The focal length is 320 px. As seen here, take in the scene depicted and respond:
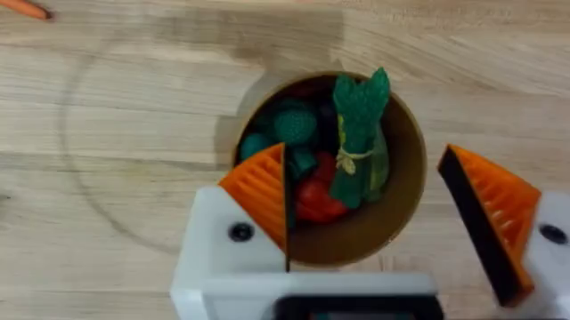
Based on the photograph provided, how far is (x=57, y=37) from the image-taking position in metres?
0.293

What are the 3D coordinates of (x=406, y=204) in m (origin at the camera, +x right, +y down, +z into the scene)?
(0.093, 0.031, 0.244)

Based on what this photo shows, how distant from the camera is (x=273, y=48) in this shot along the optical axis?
314mm

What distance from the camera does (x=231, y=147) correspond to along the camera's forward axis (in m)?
0.315

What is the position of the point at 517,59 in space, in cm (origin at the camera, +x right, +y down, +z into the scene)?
(24.8, -11.1, 34.3)

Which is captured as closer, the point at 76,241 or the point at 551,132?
the point at 76,241

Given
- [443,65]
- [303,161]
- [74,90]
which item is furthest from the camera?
[443,65]

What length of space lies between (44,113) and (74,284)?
0.528ft

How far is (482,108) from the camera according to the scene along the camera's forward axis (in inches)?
13.44

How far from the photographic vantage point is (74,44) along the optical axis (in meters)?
0.295

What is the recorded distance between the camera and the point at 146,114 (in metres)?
0.305

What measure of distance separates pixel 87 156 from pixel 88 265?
0.338 feet

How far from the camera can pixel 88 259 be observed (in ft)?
1.000

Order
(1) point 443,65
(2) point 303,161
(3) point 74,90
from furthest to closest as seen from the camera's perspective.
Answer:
(1) point 443,65 → (3) point 74,90 → (2) point 303,161

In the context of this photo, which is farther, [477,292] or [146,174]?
[477,292]

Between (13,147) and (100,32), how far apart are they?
13.0 centimetres

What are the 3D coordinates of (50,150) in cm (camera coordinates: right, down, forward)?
(-21.3, -1.2, 29.7)

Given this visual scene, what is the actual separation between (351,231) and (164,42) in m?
0.241

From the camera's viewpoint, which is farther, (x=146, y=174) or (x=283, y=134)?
(x=146, y=174)

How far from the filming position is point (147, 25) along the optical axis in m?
0.301

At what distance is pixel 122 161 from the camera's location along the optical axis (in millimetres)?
304

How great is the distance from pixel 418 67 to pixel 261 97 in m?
0.164

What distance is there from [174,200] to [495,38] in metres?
0.368
